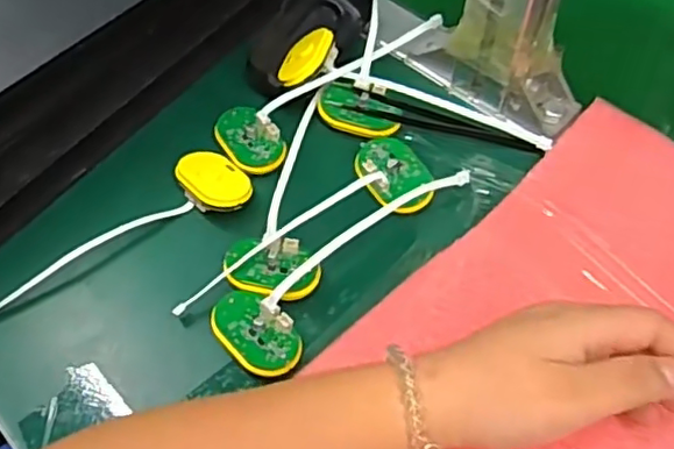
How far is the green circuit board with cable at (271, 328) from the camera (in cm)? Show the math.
Edges: (211, 329), (469, 180)
Real span ≈ 17.1 cm
Span in pixels = √((469 − 211)² + (329 − 180)²) = 298 px
Focal length ≈ 700 px
Distance = focal length × real span / span in pixels = 700 × 17.1 / 298 = 40.2 cm
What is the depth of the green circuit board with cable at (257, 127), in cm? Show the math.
Edges: (213, 130), (441, 24)
Real span ≈ 17.0 cm
Span in pixels = √((441 − 213)² + (130 − 24)²) = 251 px
Distance = focal length × real span / span in pixels = 700 × 17.0 / 251 = 47.4 cm
